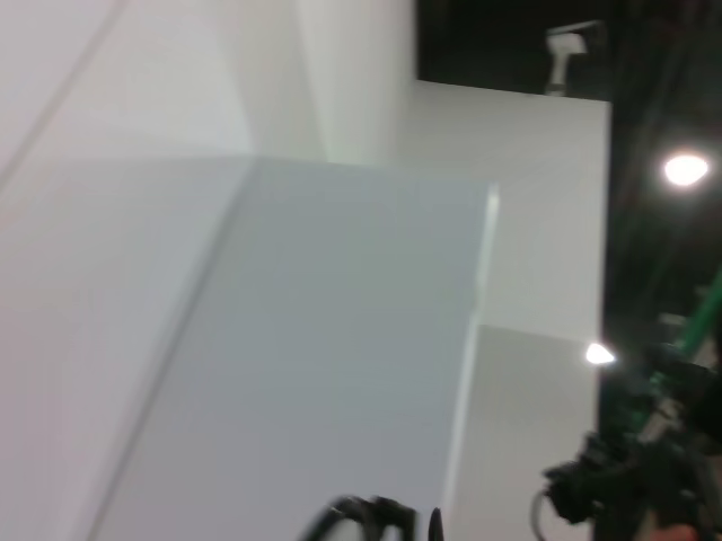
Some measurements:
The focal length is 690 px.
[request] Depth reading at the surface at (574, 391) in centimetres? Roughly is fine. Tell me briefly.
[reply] Approximately 207 centimetres.
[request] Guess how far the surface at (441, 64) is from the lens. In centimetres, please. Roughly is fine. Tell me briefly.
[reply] Approximately 298 centimetres.
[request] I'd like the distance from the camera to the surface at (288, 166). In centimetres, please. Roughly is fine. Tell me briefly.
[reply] Looks like 116 centimetres.
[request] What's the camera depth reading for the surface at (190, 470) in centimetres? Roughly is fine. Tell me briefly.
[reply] 86 centimetres or so.
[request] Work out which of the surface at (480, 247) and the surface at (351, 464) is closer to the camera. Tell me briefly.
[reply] Closer: the surface at (351, 464)
